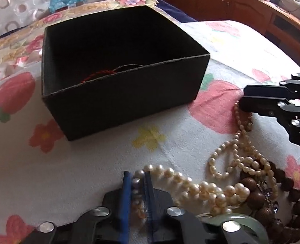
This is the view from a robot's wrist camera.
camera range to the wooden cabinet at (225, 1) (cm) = 109.4
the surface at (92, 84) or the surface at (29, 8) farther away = surface at (29, 8)
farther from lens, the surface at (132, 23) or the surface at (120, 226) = surface at (132, 23)
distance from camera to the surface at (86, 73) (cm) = 19.0
